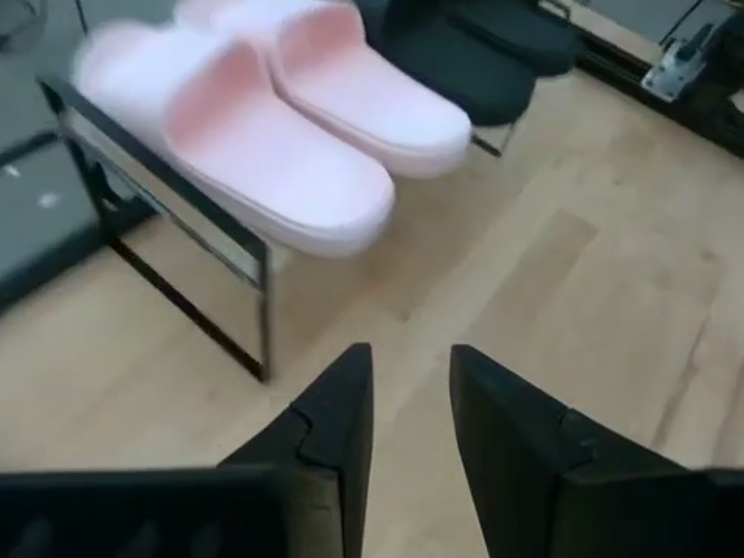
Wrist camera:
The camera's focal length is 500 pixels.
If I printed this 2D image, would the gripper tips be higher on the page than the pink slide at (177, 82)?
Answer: No.
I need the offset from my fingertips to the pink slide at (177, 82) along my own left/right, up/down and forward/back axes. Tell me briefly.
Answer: That's 5.1 inches to the left, 2.6 inches up and 9.0 inches forward.
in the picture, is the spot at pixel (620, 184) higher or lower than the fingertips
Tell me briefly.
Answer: The spot at pixel (620, 184) is higher in the picture.
